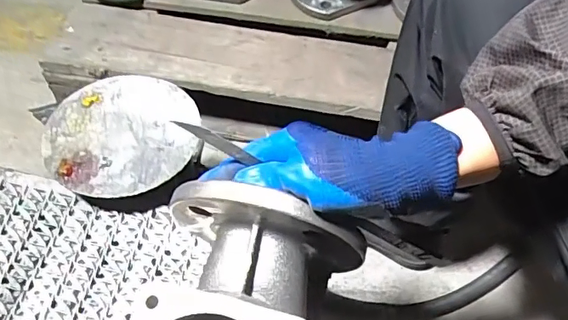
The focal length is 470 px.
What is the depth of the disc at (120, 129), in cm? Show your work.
Edge pixels: (41, 139), (199, 139)
Real size ≈ 17.2 cm
Apparent size = 199 - 41 = 158 px
Distance = focal length · real size / apparent size = 470 · 17.2 / 158 = 51.2 cm
